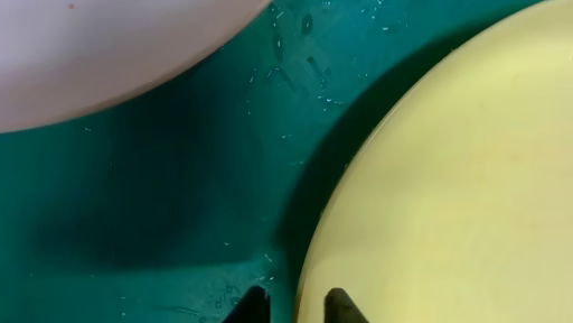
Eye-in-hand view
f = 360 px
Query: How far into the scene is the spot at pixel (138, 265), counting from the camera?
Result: about 4.1 inches
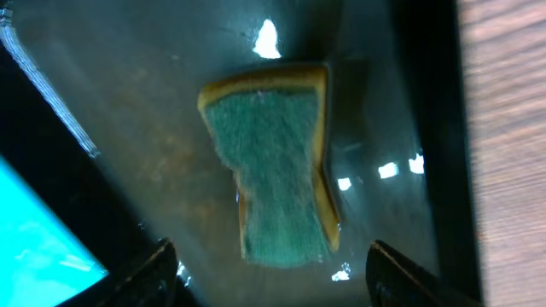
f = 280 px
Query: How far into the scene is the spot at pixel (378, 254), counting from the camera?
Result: about 3.4 inches
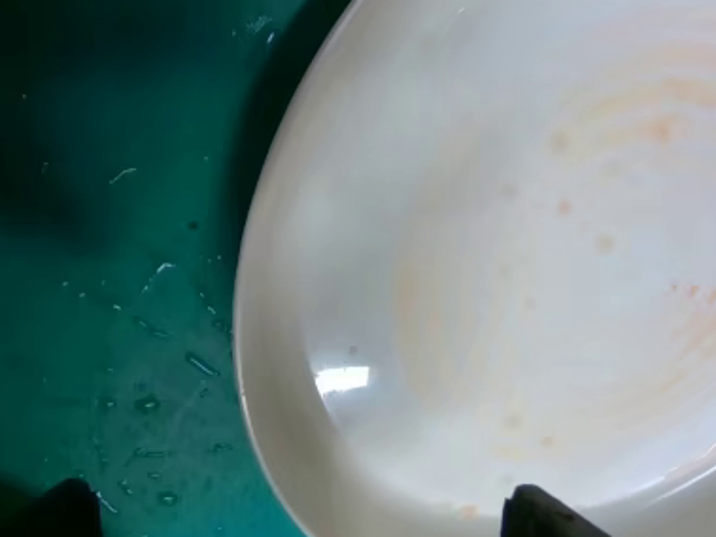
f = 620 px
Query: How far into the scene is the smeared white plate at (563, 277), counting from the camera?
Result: about 5.8 inches
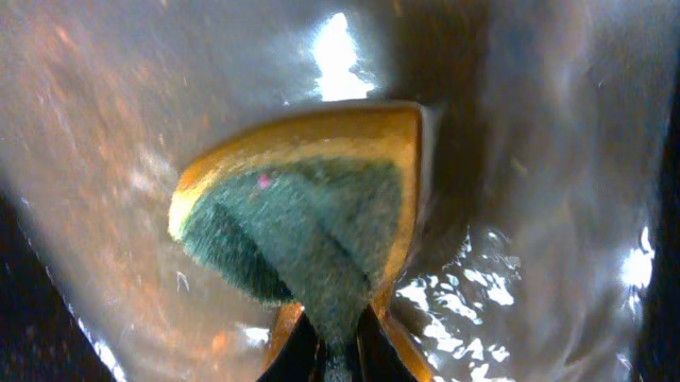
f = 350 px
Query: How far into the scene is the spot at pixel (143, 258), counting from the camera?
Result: about 4.1 inches
